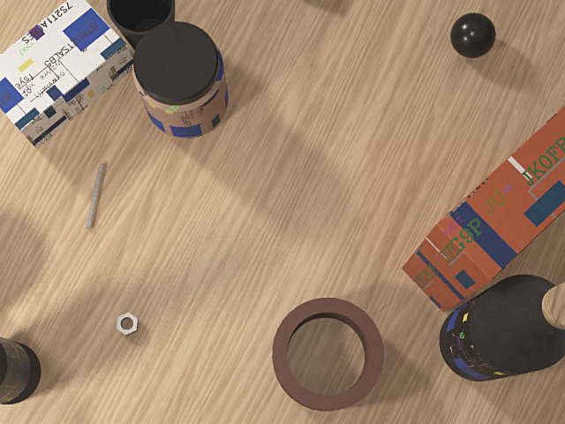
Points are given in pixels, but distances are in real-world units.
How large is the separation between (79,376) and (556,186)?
482mm

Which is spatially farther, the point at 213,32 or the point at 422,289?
the point at 213,32

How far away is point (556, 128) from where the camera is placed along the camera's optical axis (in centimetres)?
73.9

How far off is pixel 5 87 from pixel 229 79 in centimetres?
22.4

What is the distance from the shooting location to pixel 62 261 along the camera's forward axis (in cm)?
93.2

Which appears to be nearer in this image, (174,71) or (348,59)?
(174,71)

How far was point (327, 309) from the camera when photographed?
34.43 inches

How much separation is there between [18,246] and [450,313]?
1.423 ft

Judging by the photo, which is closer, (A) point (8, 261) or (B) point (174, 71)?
(B) point (174, 71)

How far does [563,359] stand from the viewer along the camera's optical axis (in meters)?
0.912

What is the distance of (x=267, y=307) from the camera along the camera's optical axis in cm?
92.3

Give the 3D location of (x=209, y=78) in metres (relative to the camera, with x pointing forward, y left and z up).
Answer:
(0.857, 0.067, 0.122)

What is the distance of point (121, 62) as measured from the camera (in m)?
0.941

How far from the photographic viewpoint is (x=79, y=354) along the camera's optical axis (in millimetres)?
912

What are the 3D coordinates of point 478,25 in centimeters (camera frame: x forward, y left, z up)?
(93.9, -19.6, 18.7)

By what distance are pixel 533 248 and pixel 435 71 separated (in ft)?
0.682

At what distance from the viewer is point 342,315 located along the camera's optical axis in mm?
877
